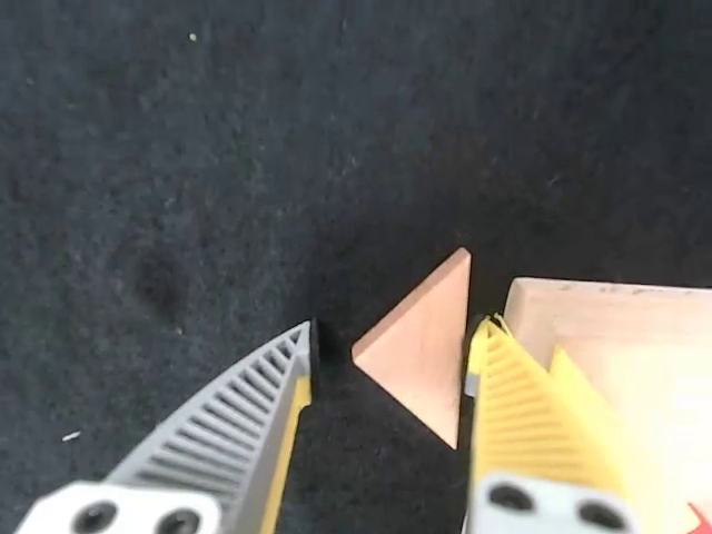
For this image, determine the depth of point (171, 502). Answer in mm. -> 72
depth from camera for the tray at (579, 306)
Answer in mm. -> 109
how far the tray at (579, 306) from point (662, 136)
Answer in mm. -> 37
